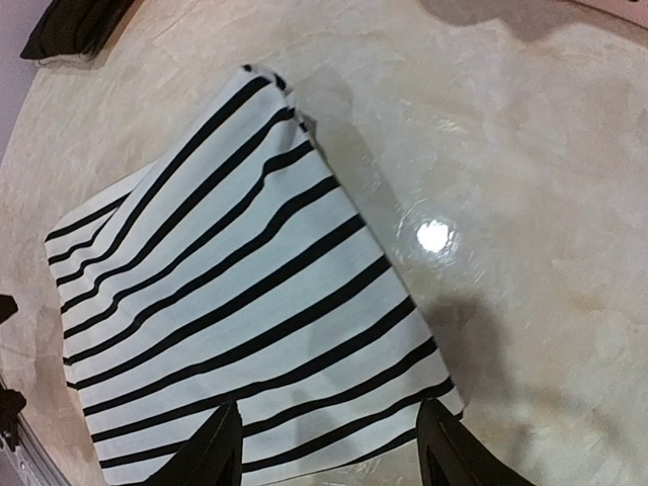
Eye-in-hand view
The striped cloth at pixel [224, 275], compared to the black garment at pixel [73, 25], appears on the right side in the image.
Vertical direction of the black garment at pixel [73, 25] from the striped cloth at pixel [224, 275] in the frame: up
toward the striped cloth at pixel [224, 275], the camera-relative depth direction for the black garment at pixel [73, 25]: closer
